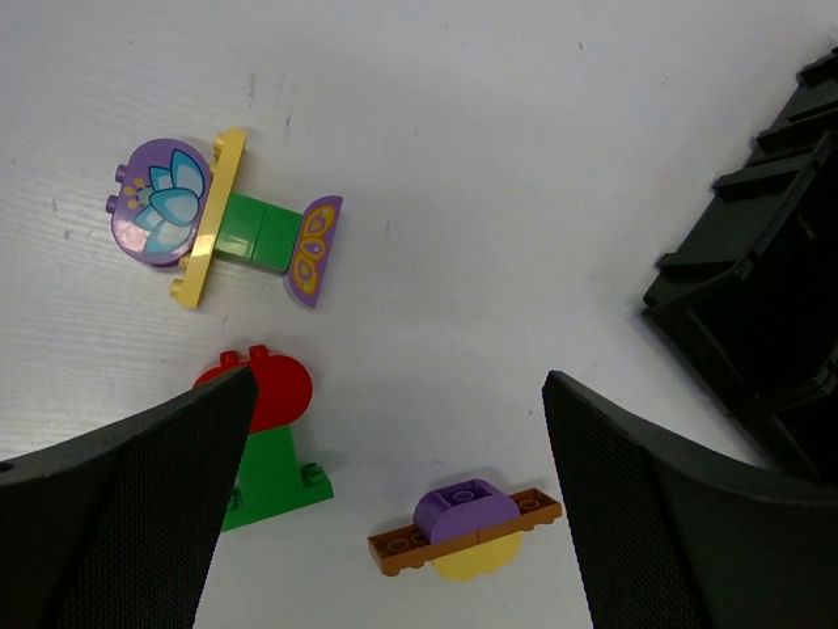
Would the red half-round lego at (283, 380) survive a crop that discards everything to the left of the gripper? no
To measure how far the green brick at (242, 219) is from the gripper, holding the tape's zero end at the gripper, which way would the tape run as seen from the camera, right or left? left
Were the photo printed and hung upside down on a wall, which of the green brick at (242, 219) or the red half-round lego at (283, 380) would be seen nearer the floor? the green brick
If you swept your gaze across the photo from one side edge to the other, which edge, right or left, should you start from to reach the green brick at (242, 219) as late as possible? right
